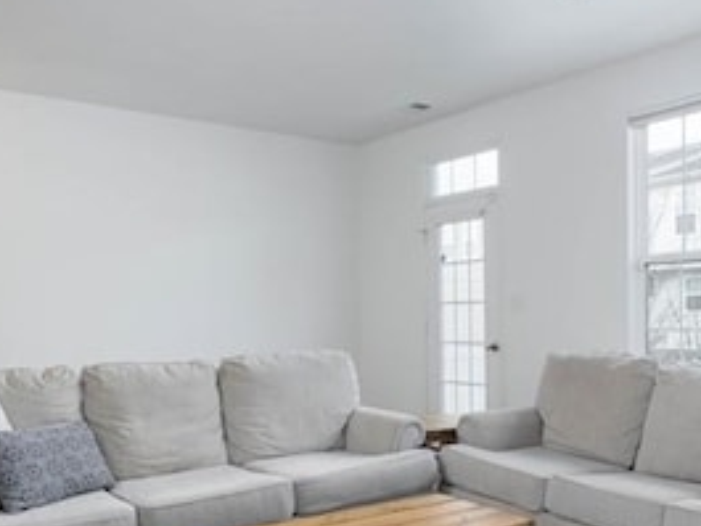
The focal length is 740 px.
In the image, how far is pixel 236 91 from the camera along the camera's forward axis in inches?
217

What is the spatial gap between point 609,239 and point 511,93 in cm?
140

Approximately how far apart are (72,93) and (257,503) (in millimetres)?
3676

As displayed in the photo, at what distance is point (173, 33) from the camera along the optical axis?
4.42 m

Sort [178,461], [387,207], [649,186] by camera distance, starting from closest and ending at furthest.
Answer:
[178,461], [649,186], [387,207]

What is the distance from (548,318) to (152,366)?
2602 mm

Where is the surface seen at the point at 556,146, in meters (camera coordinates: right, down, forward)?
(1.43, -0.79, 4.98)

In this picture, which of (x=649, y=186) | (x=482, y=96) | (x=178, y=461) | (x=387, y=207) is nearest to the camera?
(x=178, y=461)

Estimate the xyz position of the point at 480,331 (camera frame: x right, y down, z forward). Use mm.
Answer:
(1034, 545, 5684)

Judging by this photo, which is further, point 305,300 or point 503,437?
point 305,300

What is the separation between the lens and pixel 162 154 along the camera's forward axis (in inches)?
244

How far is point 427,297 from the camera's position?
620 centimetres

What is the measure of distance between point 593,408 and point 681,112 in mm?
1904

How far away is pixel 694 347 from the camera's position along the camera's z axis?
4.09 metres

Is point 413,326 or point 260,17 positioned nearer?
point 260,17

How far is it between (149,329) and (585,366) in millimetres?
3609

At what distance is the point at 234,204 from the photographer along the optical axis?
6472 millimetres

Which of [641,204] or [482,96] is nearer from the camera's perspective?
[641,204]

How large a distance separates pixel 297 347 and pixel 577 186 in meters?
3.03

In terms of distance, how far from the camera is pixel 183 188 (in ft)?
20.5

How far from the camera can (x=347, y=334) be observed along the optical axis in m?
7.00

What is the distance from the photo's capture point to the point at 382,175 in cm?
679

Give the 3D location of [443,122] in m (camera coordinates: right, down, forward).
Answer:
(0.79, -1.12, 6.06)
